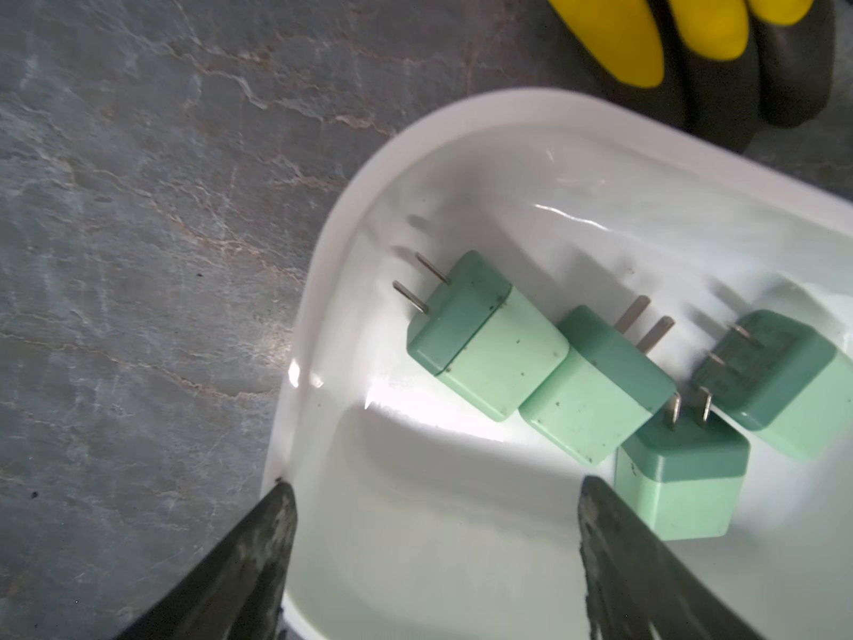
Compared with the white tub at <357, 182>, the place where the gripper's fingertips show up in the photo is lower.
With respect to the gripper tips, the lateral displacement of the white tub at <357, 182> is 1.4 cm to the left.
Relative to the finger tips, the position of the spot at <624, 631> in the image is lower.
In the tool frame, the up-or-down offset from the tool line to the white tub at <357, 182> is 7.7 cm up.
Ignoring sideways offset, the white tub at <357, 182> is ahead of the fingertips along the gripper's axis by 1.3 cm.
